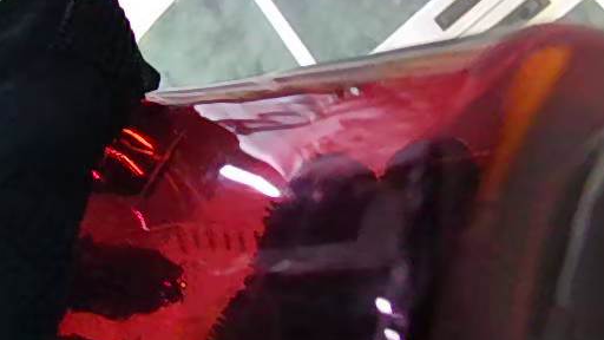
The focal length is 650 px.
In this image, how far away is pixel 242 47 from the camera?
25.24 inches

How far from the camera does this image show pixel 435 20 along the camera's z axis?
1.781 ft

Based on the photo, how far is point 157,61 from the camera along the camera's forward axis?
69.8 centimetres

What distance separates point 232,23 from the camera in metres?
0.652
